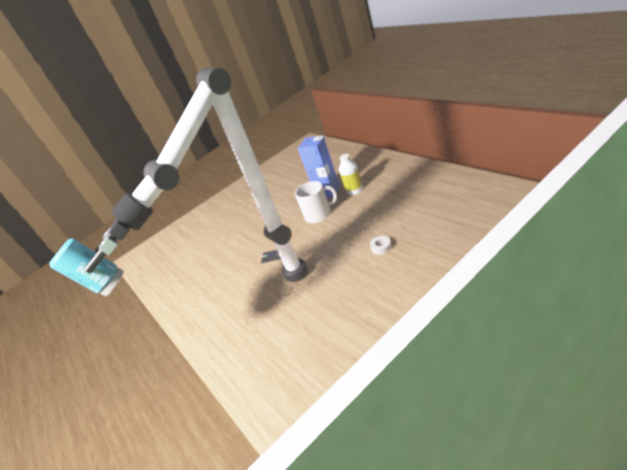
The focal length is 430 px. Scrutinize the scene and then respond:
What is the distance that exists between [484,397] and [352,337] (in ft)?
1.855

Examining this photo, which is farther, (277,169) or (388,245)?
(277,169)

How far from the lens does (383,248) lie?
1.202m

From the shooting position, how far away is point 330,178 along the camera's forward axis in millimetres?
1497

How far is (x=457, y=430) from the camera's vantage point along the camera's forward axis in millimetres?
446

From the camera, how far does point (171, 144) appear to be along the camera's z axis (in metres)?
0.893

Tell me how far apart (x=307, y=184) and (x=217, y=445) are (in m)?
1.280

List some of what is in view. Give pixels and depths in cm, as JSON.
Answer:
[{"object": "jar", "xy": [77, 262], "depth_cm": 85.1}, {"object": "bottle", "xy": [350, 175], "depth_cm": 145.5}, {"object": "mug", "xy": [315, 203], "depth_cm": 139.7}]

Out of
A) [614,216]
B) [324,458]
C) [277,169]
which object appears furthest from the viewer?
[277,169]

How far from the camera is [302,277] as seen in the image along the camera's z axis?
123.0 centimetres

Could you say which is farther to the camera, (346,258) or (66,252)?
(346,258)

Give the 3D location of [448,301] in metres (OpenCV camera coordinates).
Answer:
(0.110, 0.054, 0.356)

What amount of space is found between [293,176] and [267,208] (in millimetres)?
664

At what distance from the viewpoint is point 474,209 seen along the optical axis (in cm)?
123.9

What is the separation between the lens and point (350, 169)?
1445mm

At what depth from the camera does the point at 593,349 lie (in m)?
0.676

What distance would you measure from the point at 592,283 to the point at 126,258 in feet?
4.996

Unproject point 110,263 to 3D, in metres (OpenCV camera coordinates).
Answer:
(-0.419, 0.060, 0.894)
